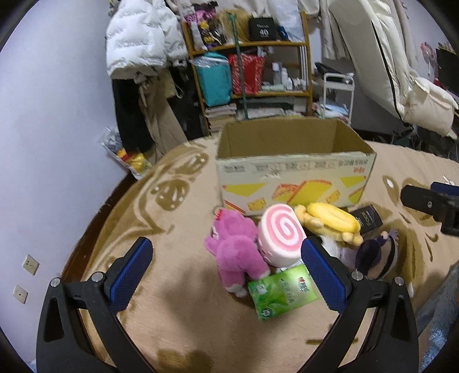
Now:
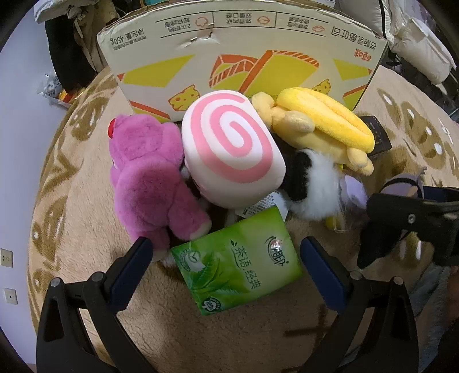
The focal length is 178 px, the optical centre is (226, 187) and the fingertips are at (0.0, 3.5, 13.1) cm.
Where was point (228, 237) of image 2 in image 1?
[279, 277]
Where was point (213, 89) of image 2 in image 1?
[274, 201]
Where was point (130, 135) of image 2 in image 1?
[231, 221]
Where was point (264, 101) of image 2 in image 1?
[300, 210]
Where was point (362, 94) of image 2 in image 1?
[362, 192]
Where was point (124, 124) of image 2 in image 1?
[228, 214]
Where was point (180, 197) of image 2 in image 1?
[257, 256]
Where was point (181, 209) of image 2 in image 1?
[257, 261]
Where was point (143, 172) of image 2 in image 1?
[238, 242]
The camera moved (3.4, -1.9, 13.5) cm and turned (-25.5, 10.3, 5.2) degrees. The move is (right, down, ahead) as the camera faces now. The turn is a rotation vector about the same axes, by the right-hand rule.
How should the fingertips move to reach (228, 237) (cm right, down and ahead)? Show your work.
Match in image 1: (279, 277)
Lens distortion: too large to triangulate
Depth by eye ≈ 11.0 cm
Right of the camera = (x − centre x) × depth / focal length = (228 − 226) × 11.0 / 178 = 0.1 cm
Down from the camera = (y − centre y) × depth / focal length = (237 − 187) × 11.0 / 178 = 3.1 cm
From the fingertips = (right, down, depth) − fingertips = (0.1, 3.1, 11.0) − (0.0, 3.5, 13.1) = (0.1, -0.4, -2.1) cm
Would closing now pinch that exact spot? yes
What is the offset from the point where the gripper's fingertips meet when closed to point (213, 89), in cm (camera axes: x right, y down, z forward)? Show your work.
Match in image 1: (274, 201)
Lens distortion: too large to triangulate
Depth by eye ≈ 11.6 cm
Right of the camera ≈ -1.0 cm
Down from the camera ≈ -7.2 cm
From the fingertips = (right, down, depth) − fingertips = (-1.0, -7.2, 11.6) − (0.0, 3.5, 13.1) = (-1.0, -10.7, -1.5) cm
Would closing now pinch that exact spot? no
